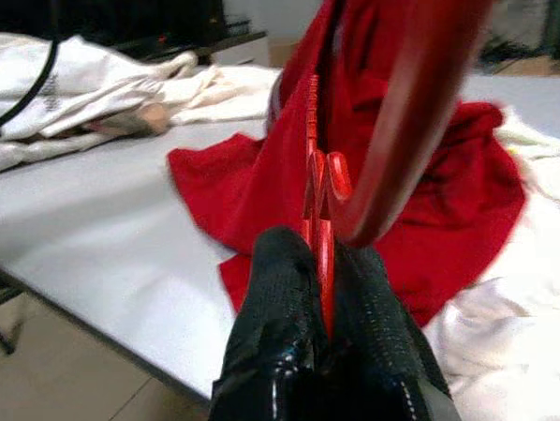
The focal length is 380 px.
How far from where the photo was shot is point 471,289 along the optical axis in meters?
0.196

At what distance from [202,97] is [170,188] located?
0.301 meters

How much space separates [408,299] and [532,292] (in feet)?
0.189

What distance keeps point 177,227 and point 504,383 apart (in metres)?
0.268

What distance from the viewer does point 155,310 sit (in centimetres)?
25.0

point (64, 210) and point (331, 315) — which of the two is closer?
point (331, 315)

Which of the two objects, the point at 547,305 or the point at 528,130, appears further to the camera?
the point at 528,130

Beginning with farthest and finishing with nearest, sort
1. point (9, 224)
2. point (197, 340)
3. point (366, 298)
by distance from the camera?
point (9, 224), point (197, 340), point (366, 298)

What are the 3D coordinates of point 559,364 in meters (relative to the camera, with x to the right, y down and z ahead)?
(0.103, 0.057, 0.140)

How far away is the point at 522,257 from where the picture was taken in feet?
0.707

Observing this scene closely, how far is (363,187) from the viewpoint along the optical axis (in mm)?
60

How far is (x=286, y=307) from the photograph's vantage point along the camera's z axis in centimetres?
6.1

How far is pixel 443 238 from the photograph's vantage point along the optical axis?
229 mm

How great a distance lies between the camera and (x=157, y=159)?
0.496 meters

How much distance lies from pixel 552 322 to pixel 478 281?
46mm

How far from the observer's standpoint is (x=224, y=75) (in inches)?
29.22

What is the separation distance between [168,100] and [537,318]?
1.884 ft

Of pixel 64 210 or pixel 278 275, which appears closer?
pixel 278 275

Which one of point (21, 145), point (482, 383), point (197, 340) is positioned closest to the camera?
point (482, 383)

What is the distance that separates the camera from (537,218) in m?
0.256

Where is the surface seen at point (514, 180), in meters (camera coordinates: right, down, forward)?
(0.151, -0.019, 0.243)

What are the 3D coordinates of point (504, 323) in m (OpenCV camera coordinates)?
(0.099, 0.050, 0.167)
